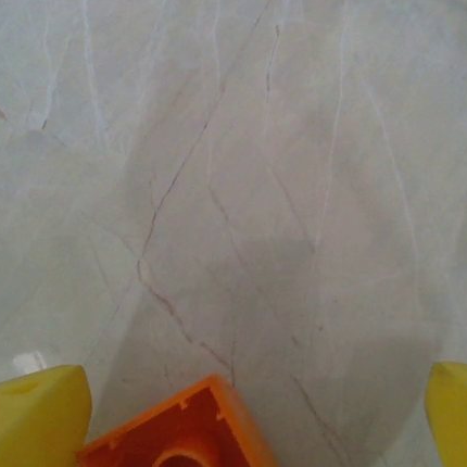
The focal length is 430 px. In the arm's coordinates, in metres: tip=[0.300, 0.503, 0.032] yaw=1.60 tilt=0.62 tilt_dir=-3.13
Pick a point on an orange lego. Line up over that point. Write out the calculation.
Orange lego: pixel (201, 439)
Spot straight below the gripper: (256, 375)
Gap right in the picture: about -0.011 m
Gap up in the picture: about -0.010 m
Picture right, in the arm's axes = (cos(yaw), sin(yaw)) = (cos(1.60), sin(1.60)) = (-0.029, 1.000)
Picture up, in the arm's axes = (-sin(yaw), cos(yaw)) = (-1.000, -0.029)
Move = gap right * picture right + gap up * picture up = -0.011 * (-0.029, 1.000) + (-0.010) * (-1.000, -0.029) = (0.010, -0.011) m
Goal = tip + move = (0.300, 0.503) + (0.010, -0.011) = (0.310, 0.492) m
Length of the move = sqrt(0.010^2 + (-0.011)^2) = 0.015 m
Lined up already (within 0.02 m)? 0.015 < 0.02, so yes
